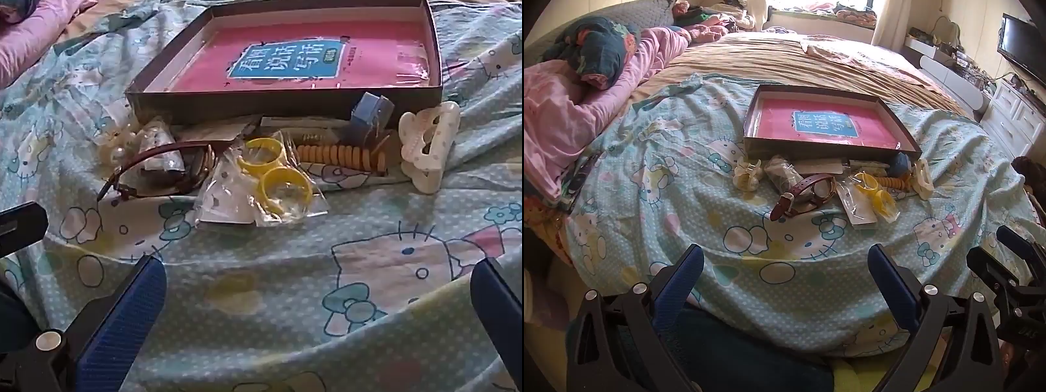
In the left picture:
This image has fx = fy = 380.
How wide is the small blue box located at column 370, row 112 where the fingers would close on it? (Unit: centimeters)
Roughly 2.8 centimeters.
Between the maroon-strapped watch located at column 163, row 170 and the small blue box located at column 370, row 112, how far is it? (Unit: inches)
Somewhere around 6.6 inches.
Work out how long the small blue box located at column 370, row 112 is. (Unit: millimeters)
Approximately 41 millimeters.
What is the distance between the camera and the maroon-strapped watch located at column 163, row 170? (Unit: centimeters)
Its depth is about 28.5 centimeters.
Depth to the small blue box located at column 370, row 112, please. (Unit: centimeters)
Depth: 27.3 centimeters.
